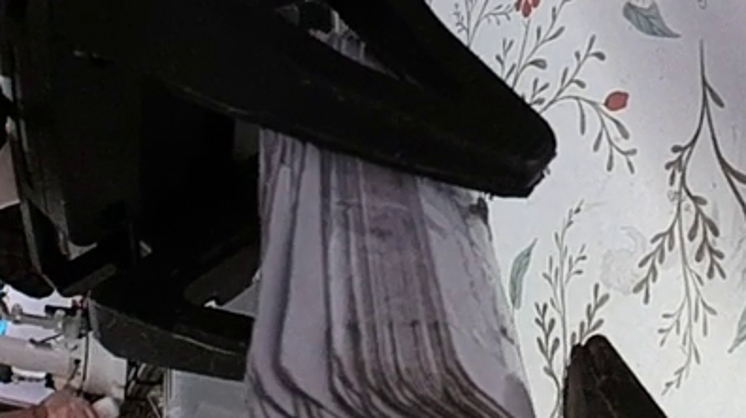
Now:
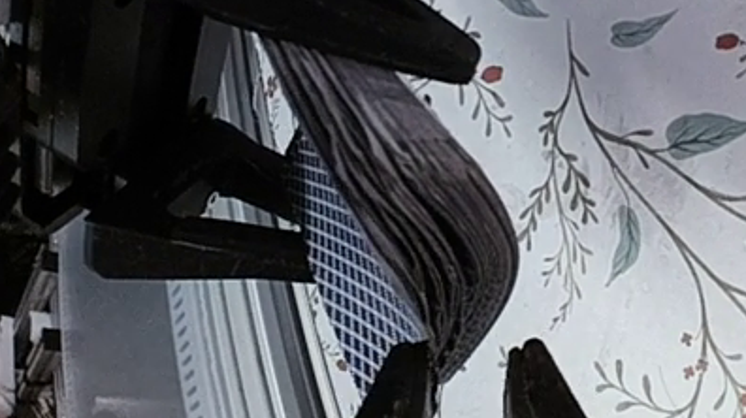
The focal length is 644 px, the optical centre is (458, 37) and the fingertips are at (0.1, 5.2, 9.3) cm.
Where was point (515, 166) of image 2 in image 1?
[637, 206]
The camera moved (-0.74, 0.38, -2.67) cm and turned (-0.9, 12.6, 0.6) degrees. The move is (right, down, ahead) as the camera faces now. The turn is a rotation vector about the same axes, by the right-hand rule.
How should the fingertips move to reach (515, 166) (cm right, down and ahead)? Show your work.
Match in image 1: (637, 206)
Lens distortion: too large to triangulate
Estimated depth ~ 23.8 cm
Right of the camera = (x - centre x) * depth / focal length = (515 - 458) * 23.8 / 644 = 2.1 cm
Down from the camera = (y - centre y) * depth / focal length = (166 - 37) * 23.8 / 644 = 4.8 cm
Offset = (right, down, depth) - fingertips = (2.1, 4.8, 23.8) - (0.1, 5.2, 9.3) = (2.0, -0.4, 14.5) cm
If I closed now, would that point be between the fingertips? no
